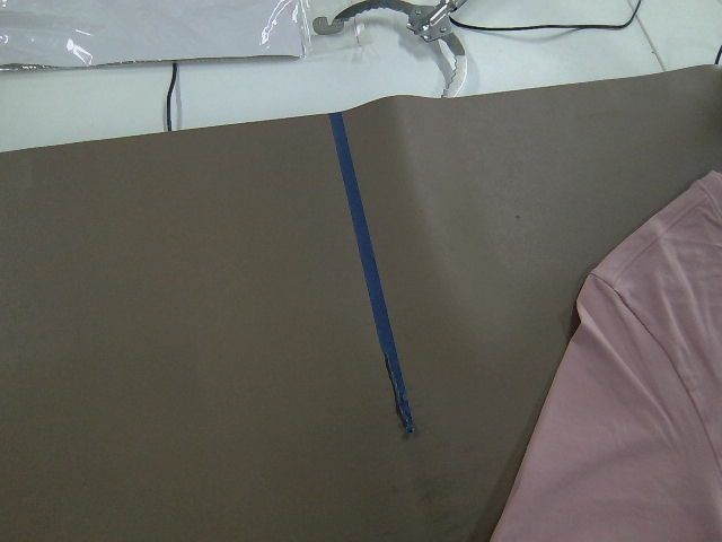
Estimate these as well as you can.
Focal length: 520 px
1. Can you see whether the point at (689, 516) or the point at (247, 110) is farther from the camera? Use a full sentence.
Of the point at (689, 516) and the point at (247, 110), the one farther from the camera is the point at (247, 110).
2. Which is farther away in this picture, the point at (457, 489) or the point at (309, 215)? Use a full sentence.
Checking the point at (457, 489) against the point at (309, 215), the farther from the camera turns out to be the point at (309, 215).
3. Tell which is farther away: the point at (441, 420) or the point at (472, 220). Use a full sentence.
Checking the point at (441, 420) against the point at (472, 220), the farther from the camera turns out to be the point at (472, 220).
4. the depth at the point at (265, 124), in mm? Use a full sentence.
Relative to the camera, the point at (265, 124) sits at a depth of 414 mm.
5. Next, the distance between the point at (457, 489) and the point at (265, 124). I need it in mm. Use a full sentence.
Taking depth into account, the point at (457, 489) and the point at (265, 124) are 298 mm apart.
